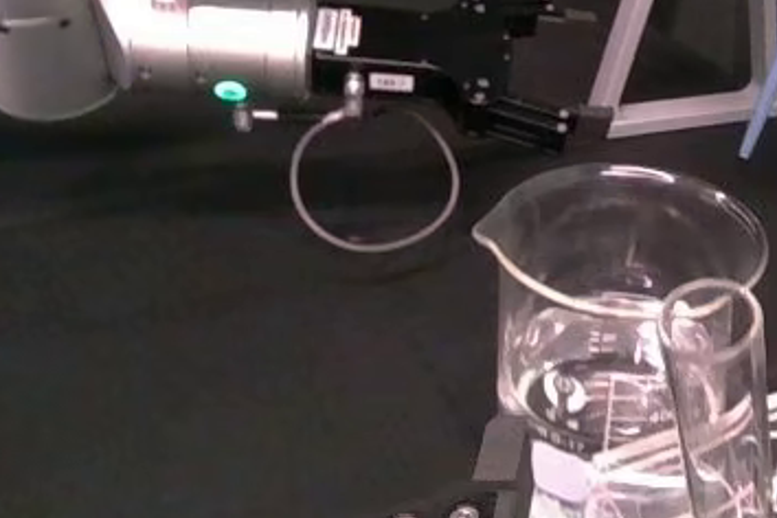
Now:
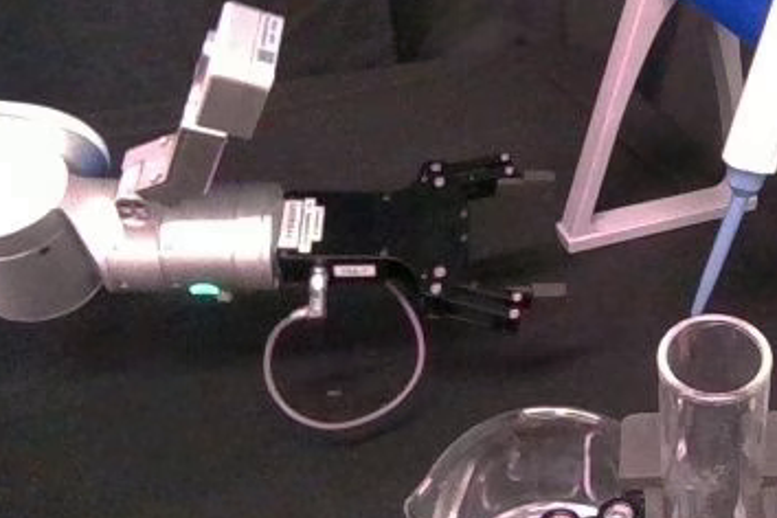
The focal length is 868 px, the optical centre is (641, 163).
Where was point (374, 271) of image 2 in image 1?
[412, 84]
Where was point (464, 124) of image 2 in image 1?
hidden
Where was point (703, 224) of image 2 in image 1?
[726, 125]
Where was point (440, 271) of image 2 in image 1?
[483, 82]
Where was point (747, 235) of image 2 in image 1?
[774, 135]
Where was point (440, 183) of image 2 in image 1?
[481, 9]
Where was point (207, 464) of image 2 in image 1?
[221, 292]
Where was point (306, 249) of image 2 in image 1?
[342, 52]
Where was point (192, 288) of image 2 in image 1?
[217, 87]
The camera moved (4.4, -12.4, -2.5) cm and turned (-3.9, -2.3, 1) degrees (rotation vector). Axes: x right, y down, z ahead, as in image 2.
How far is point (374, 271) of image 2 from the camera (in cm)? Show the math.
Same point in image 1: (412, 84)
Lens distortion: small
Corrected for the turn = (412, 84) rotated by (3.9, 2.3, -1) degrees = (445, 29)
Disparity in y = 29 − 271 = -242 px
Pixels from centre = 29 − 163 = -134 px
Depth = (focal length × move down − pixels from centre × move ahead) ÷ disparity = (868 × (-12.4) − (-134) × (-2.5)) ÷ (-242) = (-10763.2 − 335) ÷ (-242) = -11098.2 ÷ (-242) = 45.9 cm
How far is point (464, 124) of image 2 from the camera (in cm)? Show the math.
Same point in image 1: hidden, so can't triangulate
Depth ≈ 78.9 cm
